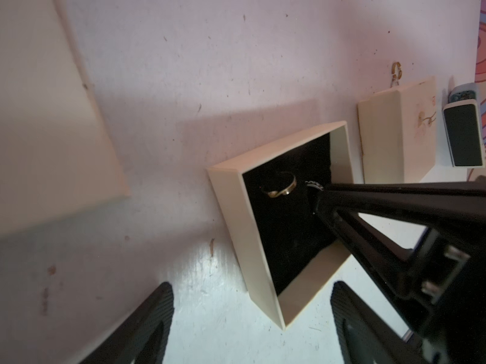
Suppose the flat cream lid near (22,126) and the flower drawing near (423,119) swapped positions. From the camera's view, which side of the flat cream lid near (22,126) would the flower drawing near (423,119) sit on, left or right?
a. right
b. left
b
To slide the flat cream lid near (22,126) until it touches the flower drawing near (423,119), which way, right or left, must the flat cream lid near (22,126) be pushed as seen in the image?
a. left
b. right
b
